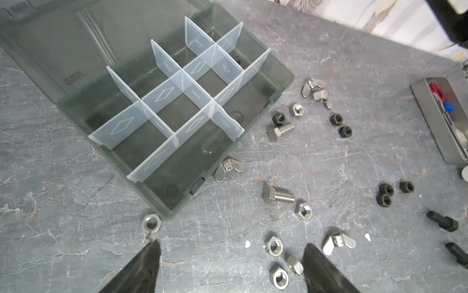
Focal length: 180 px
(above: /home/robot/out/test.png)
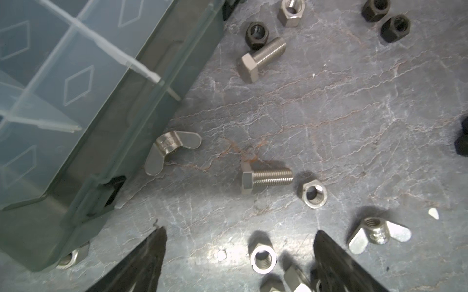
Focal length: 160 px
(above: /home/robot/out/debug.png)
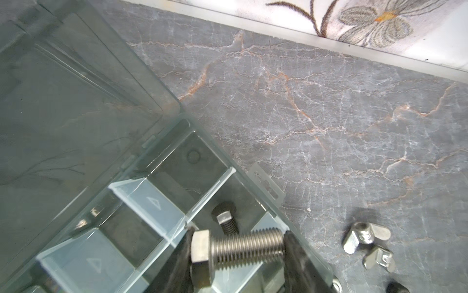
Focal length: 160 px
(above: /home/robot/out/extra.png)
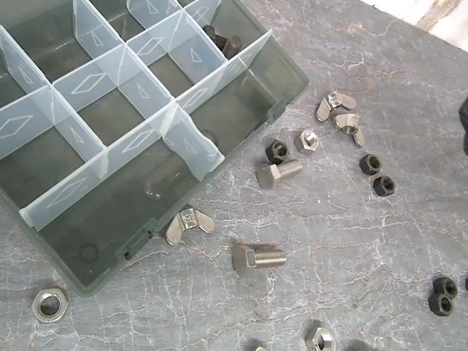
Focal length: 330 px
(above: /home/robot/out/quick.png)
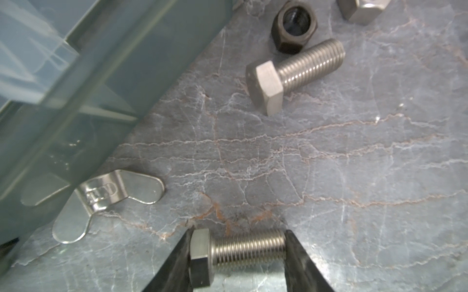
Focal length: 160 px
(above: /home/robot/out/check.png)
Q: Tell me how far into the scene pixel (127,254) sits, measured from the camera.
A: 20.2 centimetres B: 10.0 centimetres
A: B
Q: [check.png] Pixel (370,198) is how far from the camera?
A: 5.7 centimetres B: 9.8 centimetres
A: B
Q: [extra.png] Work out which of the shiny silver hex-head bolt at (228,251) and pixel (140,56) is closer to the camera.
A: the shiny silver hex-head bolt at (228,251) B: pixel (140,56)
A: A
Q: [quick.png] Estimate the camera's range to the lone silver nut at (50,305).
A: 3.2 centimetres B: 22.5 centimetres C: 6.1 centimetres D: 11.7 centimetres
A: B
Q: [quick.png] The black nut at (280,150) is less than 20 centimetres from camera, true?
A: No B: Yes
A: A
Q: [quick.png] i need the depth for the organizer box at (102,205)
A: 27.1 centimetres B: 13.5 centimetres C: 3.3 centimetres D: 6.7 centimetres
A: A
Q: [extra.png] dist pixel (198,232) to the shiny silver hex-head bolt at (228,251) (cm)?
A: 2.0 centimetres
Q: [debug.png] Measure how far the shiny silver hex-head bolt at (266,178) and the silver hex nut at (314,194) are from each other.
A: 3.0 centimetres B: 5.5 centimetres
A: B
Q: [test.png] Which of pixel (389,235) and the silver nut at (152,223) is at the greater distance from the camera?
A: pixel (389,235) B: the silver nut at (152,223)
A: A
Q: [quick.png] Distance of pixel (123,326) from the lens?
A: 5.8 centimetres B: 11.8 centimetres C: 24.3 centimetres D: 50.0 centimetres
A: C
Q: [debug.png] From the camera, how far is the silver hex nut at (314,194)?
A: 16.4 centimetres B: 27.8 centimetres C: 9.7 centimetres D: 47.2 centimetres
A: A
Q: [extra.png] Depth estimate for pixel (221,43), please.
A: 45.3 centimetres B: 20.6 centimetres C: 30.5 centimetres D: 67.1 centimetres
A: B
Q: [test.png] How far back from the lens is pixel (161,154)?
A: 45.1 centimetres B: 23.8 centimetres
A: B
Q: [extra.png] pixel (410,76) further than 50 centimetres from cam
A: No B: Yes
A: A
